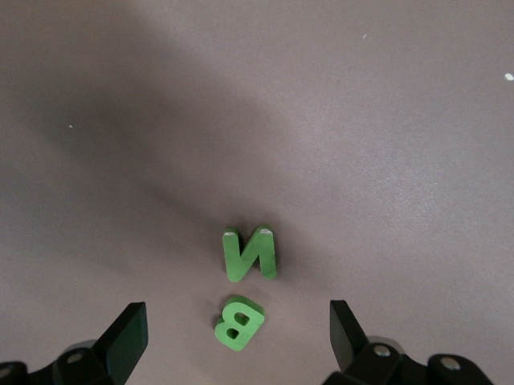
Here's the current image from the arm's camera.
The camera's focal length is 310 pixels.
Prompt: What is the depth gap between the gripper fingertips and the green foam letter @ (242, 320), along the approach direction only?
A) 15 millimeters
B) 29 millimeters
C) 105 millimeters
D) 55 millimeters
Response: B

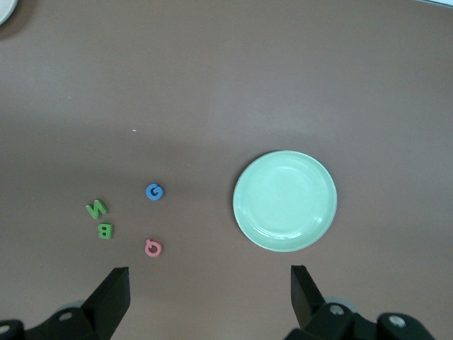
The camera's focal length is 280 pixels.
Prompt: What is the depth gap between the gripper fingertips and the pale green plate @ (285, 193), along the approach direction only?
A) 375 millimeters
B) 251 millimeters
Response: A

